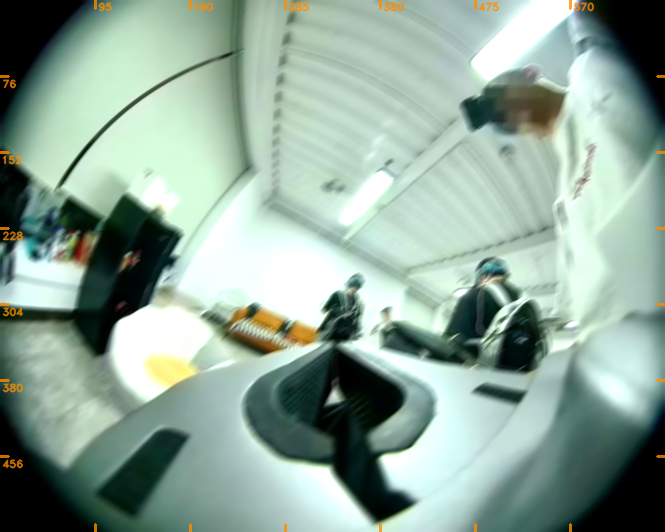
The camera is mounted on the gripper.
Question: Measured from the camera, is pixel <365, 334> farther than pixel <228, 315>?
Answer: yes

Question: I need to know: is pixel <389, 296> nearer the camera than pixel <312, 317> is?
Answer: no

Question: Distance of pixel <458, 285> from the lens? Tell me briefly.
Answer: Around 11.2 feet.

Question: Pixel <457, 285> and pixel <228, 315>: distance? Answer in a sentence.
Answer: I get 17.5 feet.

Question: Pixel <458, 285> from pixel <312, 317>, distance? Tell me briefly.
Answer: Roughly 12.3 feet.

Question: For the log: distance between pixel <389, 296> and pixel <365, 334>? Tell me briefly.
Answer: Close to 3.7 feet.

